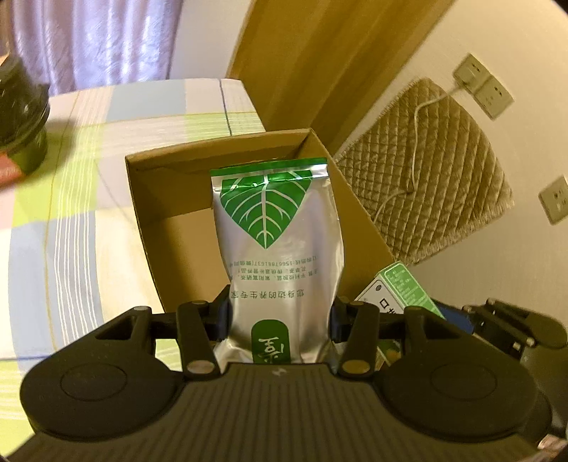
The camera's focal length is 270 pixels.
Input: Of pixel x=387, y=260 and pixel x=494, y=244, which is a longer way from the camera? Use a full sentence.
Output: Depth comparison of pixel x=387, y=260 and pixel x=494, y=244: the farther is pixel x=494, y=244.
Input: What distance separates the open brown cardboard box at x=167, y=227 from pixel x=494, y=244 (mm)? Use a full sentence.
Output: The 3D distance between the open brown cardboard box at x=167, y=227 and pixel x=494, y=244 comes to 718 millimeters.
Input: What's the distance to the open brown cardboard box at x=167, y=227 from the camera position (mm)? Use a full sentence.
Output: The z-distance from the camera to the open brown cardboard box at x=167, y=227 is 312 millimeters.
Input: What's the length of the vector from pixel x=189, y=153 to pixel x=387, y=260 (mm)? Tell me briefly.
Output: Straight-line distance, pixel x=189, y=153 to pixel x=387, y=260: 221 millimeters.
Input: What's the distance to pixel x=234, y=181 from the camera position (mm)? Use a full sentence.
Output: The camera is separated from pixel x=234, y=181 by 116 millimeters.
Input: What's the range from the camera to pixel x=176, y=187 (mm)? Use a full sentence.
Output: The distance between the lens and pixel x=176, y=187 is 270 millimeters.
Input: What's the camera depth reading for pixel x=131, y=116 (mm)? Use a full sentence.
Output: Pixel x=131, y=116 sits 366 millimeters from the camera.
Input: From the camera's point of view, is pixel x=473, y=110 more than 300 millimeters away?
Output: Yes
